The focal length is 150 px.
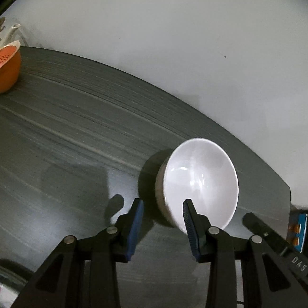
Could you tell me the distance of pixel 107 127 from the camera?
0.18 metres

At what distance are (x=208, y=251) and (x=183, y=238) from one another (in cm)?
14.9

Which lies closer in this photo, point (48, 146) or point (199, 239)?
point (199, 239)

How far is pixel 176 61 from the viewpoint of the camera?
0.19 metres

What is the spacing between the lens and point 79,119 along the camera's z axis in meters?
0.17

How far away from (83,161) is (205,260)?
0.16 m

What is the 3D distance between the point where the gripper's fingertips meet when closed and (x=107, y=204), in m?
0.07

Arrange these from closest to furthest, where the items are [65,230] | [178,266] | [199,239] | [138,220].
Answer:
[199,239], [138,220], [65,230], [178,266]

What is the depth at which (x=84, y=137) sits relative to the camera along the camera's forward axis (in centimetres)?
16.8

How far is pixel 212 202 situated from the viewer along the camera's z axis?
18.4cm

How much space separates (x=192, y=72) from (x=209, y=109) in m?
0.09

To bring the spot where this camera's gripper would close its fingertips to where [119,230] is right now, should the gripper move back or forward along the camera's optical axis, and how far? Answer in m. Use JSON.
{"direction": "back", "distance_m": 0.053}

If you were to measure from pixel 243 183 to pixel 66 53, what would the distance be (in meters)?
0.44

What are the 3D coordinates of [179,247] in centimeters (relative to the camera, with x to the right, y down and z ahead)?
(3.6, 13.6, 18.3)

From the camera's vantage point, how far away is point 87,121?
0.17 meters

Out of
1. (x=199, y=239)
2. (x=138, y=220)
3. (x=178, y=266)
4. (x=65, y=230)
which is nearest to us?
(x=199, y=239)

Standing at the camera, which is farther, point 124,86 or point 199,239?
point 124,86

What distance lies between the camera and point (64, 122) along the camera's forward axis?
0.527 ft

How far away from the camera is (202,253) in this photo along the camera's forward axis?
6.1cm

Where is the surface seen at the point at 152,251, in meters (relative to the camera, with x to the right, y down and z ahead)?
(-0.004, 0.129, 0.167)

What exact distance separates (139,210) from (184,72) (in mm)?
209

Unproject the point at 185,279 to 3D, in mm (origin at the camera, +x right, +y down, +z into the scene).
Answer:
(47, 198, 167)

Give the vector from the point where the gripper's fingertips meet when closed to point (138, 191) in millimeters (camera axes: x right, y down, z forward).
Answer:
(-26, 4, 51)

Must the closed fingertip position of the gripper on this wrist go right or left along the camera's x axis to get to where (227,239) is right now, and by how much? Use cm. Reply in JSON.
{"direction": "right", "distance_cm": 3.2}

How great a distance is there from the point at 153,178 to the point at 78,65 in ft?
0.71

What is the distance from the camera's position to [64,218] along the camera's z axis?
0.13 meters

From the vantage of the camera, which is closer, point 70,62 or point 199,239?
point 199,239
